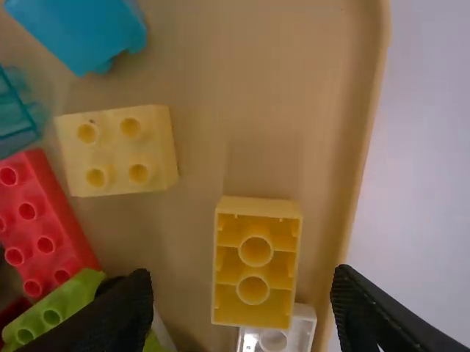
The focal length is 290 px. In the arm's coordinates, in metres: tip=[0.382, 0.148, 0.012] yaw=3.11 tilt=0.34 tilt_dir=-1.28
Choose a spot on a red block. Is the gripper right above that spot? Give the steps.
Red block: at (46, 245)
Going straight down, the gripper lands at: (246, 264)
Error right in the image ≈ -0.088 m
Error up in the image ≈ 0.002 m
Image right, in the arm's axes = (cos(yaw), sin(yaw)) = (cos(3.11), sin(3.11)) = (-1.000, 0.032)
Image up, in the arm's axes = (-sin(yaw), cos(yaw)) = (-0.032, -1.000)
Move = error right * image right + error up * image up = -0.088 * (-1.000, 0.032) + 0.002 * (-0.032, -1.000) = (0.088, -0.005) m
Goal = tip + move = (0.382, 0.148) + (0.088, -0.005) = (0.470, 0.143) m
Length of the move = sqrt(0.088^2 + (-0.005)^2) = 0.088 m
Lined up (within 0.02 m)? 0.088 >= 0.02, so no
